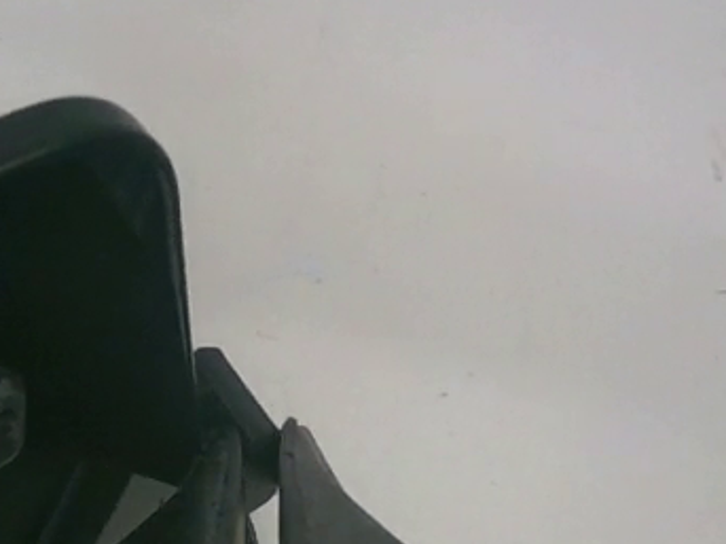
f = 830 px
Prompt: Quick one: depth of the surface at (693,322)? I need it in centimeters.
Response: Estimated at 42.2 cm.

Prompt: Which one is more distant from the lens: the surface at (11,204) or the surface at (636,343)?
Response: I'd go with the surface at (636,343).

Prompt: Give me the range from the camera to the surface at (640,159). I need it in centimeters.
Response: It's about 45.4 cm away.

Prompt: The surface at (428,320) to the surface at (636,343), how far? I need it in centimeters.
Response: Around 10.3 cm, point to point.

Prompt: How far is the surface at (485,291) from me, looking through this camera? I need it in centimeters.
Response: Depth: 40.4 cm.

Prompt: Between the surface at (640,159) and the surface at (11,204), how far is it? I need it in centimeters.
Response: Roughly 40.7 cm.

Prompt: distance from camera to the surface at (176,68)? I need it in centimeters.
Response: Estimated at 41.3 cm.

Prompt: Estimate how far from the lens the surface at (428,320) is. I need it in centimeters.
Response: Roughly 39.1 cm from the viewpoint.

